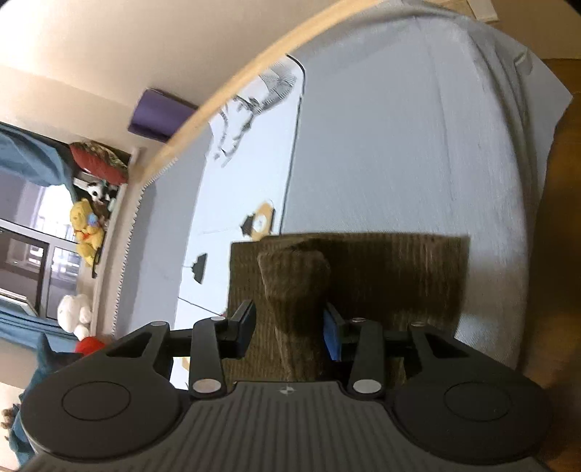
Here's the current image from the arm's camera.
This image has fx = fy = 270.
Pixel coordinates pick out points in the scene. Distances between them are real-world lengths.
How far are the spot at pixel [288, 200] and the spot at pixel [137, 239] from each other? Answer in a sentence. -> In the real scene, the spot at pixel [288, 200] and the spot at pixel [137, 239] are separated by 105.1cm, point to point.
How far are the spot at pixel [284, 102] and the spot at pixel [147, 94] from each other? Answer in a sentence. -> In the real scene, the spot at pixel [284, 102] and the spot at pixel [147, 94] are separated by 102.5cm, point to point.
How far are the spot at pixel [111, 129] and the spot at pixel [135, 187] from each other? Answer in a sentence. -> In the real scene, the spot at pixel [111, 129] and the spot at pixel [135, 187] are separated by 35.7cm, point to point.
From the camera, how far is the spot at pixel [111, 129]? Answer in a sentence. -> Seen from the camera, the spot at pixel [111, 129] lies at a depth of 113.4cm.
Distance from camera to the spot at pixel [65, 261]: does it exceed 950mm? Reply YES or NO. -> YES.
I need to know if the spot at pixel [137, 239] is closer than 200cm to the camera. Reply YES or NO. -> YES.
